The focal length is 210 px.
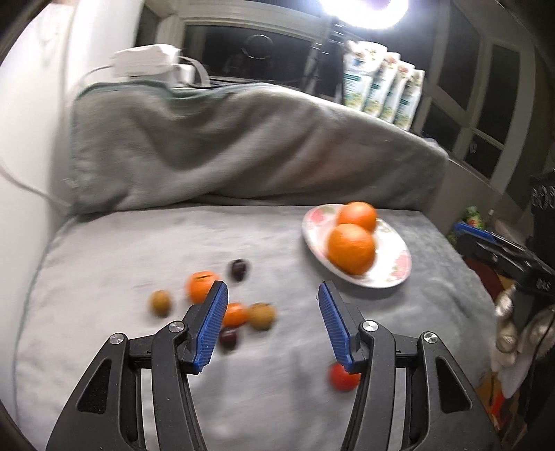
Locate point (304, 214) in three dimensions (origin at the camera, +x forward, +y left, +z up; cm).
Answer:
(37.1, -5.5, 2.8)

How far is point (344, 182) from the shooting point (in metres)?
0.391

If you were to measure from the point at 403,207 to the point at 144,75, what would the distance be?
0.627 meters

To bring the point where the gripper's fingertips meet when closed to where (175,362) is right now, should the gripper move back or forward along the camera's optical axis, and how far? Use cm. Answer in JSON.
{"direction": "back", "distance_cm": 7.4}

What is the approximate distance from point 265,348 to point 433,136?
186.0cm

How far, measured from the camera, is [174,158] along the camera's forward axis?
0.284 meters

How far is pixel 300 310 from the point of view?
226 mm

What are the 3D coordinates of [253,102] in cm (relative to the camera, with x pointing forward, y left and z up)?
(26.7, 2.9, 18.5)

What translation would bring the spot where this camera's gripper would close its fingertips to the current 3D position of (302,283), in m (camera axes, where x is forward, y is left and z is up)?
(0.125, -0.036, -0.031)

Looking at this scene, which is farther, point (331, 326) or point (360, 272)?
point (360, 272)

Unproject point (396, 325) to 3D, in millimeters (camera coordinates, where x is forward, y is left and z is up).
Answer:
(219, -157, -120)

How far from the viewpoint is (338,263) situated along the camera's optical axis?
248 millimetres

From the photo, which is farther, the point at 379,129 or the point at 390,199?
the point at 390,199

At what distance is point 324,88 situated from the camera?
1.235ft

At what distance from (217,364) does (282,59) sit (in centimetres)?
150.3

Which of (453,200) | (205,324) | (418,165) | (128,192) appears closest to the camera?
(205,324)

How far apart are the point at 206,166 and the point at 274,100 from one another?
143 mm

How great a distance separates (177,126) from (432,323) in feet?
1.479

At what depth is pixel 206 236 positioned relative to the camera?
28.5cm

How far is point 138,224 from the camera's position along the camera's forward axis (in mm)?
271

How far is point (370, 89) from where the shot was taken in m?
0.447

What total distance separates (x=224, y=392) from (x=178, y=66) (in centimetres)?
41.2

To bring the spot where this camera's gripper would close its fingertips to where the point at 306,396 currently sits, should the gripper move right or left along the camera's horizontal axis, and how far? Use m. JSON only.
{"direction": "right", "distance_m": 0.030}

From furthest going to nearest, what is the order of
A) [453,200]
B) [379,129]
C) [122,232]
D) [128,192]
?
1. [453,200]
2. [379,129]
3. [128,192]
4. [122,232]

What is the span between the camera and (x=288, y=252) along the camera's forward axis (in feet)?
0.960

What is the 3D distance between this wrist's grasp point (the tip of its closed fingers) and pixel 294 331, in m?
0.103

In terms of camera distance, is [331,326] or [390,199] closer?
[331,326]
